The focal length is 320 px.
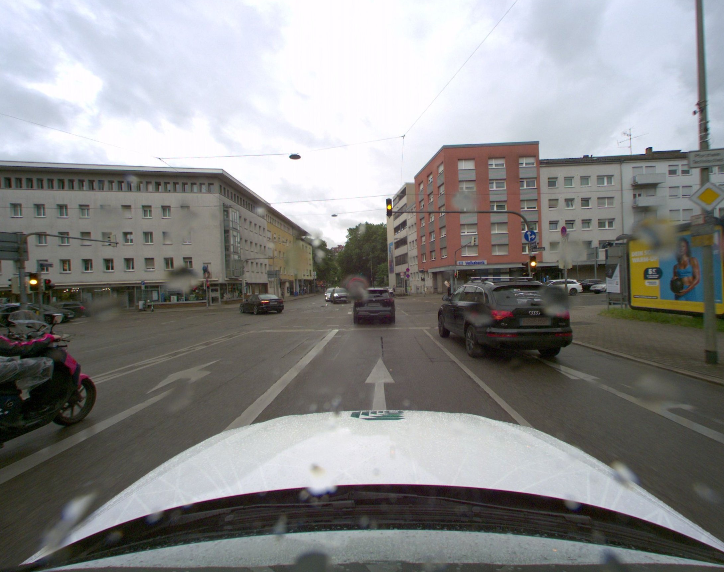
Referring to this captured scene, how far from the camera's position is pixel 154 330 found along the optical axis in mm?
15541

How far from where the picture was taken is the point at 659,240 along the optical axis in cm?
1095

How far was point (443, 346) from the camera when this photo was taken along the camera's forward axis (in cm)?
842

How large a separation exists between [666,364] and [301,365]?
277 inches

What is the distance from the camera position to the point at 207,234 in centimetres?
3829

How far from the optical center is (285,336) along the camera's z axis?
34.8 feet

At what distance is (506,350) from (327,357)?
3.81 metres

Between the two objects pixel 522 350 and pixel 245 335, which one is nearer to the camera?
pixel 522 350

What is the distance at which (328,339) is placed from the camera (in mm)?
9929

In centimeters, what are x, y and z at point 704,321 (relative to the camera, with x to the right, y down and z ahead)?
(1046, 108, 947)

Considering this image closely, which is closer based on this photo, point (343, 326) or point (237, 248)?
point (343, 326)

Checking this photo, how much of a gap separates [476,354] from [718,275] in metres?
8.31

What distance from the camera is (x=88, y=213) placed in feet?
119

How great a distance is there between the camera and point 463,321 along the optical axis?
24.4 feet

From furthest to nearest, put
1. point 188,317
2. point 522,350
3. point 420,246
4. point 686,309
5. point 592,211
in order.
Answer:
point 420,246, point 592,211, point 188,317, point 686,309, point 522,350

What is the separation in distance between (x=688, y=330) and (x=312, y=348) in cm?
1064

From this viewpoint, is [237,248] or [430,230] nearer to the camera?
[237,248]

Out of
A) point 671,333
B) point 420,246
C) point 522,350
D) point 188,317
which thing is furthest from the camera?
point 420,246

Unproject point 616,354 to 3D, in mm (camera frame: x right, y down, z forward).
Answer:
(5739, 1520, 7070)

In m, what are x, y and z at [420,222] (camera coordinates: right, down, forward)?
(9.37, -9.92, 51.25)

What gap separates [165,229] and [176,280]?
5777 millimetres

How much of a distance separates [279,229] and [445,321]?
188ft

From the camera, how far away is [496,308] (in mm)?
6153
